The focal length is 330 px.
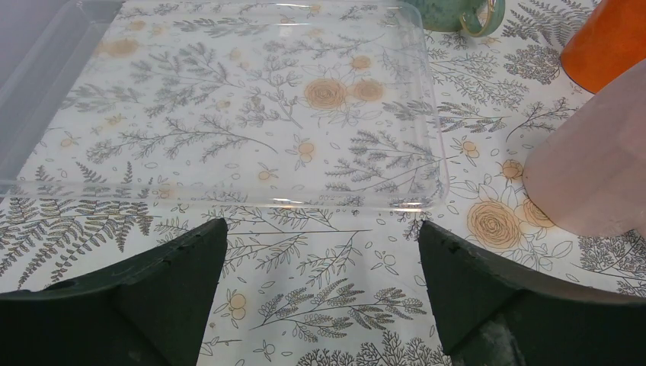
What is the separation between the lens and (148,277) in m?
0.085

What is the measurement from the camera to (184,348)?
0.107 metres

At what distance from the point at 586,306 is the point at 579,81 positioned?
0.353 metres

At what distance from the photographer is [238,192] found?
0.839 feet

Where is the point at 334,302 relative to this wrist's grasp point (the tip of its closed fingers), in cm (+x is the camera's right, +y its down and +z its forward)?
(0.9, 5.7, 6.6)

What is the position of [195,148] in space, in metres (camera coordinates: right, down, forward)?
(-0.109, -0.032, 0.277)

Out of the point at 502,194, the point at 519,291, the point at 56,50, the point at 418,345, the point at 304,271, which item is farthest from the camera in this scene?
the point at 56,50

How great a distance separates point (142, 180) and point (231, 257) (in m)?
0.102

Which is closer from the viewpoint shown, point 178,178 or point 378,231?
point 378,231

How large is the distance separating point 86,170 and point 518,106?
38.2 cm

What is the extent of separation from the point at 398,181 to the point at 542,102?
0.558 feet

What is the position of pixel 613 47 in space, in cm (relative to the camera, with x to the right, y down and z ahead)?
(25.0, -12.0, 28.1)

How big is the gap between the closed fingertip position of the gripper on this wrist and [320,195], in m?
0.106

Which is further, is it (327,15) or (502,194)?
(327,15)

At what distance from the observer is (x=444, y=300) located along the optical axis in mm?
116

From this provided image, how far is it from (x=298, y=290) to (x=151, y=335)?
0.455 ft

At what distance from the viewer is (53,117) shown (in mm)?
294

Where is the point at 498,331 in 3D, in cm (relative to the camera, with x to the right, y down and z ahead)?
(4.2, 3.5, 7.9)

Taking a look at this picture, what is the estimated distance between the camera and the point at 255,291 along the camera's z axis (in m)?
0.219

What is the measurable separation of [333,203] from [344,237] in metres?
0.029

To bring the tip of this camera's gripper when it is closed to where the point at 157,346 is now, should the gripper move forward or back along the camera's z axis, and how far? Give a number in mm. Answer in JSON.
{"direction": "back", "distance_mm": 60}

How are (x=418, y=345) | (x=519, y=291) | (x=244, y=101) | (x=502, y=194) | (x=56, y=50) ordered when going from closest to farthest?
(x=519, y=291) < (x=418, y=345) < (x=502, y=194) < (x=244, y=101) < (x=56, y=50)

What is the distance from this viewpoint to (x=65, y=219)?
244 mm

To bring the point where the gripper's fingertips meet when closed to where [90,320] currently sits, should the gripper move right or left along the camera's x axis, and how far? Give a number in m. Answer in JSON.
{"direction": "left", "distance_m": 0.044}

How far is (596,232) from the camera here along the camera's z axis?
0.230 m

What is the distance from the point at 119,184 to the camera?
259mm

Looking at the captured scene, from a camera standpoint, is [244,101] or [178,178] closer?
[178,178]
